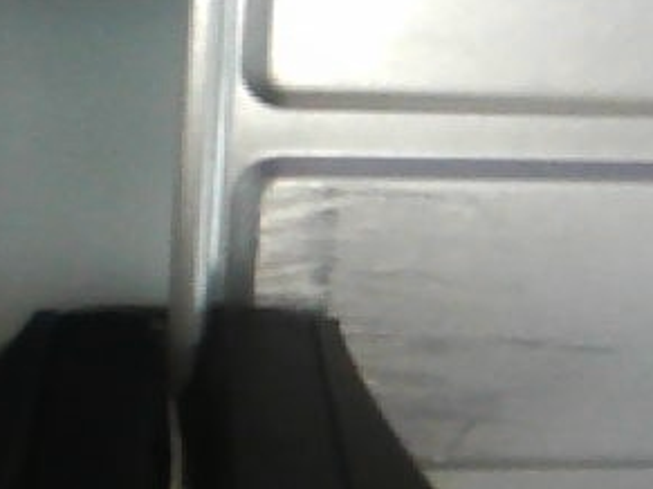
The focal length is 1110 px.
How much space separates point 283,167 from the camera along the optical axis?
0.420 feet

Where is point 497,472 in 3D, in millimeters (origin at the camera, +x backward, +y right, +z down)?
(-150, 21, 29)

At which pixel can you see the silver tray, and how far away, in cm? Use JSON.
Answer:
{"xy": [550, 3], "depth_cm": 13.0}

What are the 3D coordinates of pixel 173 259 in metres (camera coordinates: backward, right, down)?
(-0.126, -0.017, 0.002)

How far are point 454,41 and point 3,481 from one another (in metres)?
0.074

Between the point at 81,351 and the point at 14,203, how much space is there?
0.822m

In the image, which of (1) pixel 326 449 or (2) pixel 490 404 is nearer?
(1) pixel 326 449

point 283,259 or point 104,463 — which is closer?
point 104,463

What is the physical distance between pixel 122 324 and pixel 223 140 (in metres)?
0.025

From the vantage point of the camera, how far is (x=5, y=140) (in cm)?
88.2

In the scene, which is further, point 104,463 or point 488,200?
point 488,200

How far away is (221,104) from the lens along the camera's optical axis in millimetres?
121

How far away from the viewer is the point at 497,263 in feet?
0.456

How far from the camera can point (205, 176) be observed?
12.3cm

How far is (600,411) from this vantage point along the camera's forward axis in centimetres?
15.0

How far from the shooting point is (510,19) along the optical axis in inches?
5.08

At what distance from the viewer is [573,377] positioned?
14.7cm

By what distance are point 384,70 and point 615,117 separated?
0.029m
